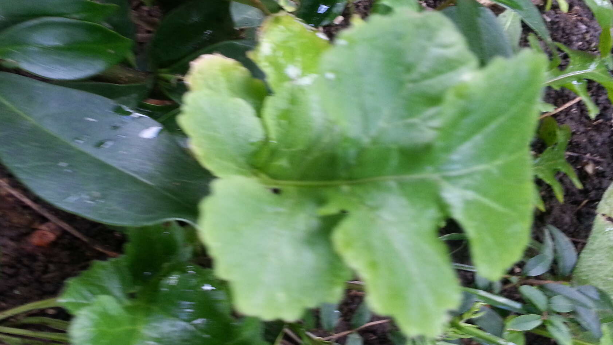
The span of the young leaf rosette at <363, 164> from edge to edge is 76 mm.
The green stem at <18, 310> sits 252 mm from the camera.
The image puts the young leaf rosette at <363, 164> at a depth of 143 mm.
